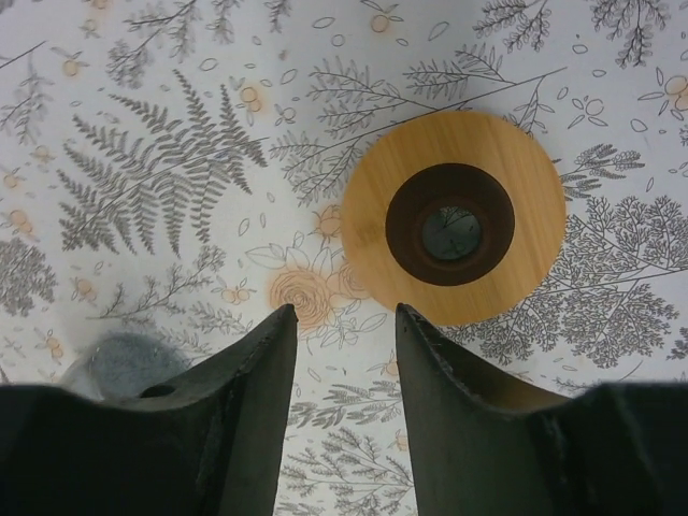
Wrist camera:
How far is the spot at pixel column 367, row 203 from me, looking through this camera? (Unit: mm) Its depth is about 231 mm.
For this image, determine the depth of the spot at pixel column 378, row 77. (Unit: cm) 22.0 cm from the camera.
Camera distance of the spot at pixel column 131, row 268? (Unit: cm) Maybe 27.9 cm.
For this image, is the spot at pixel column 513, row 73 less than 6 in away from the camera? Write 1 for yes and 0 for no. 0
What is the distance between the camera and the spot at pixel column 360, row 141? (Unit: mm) About 232 mm from the camera.
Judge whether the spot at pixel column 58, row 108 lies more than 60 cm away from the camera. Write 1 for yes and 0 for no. 0
